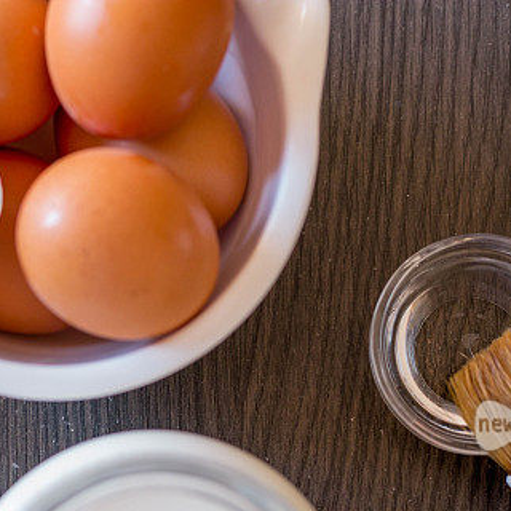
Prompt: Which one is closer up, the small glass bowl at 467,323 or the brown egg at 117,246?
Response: The brown egg.

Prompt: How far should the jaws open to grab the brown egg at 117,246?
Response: Around 4.6 cm.

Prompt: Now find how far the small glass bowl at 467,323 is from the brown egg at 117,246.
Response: Around 14.5 cm.

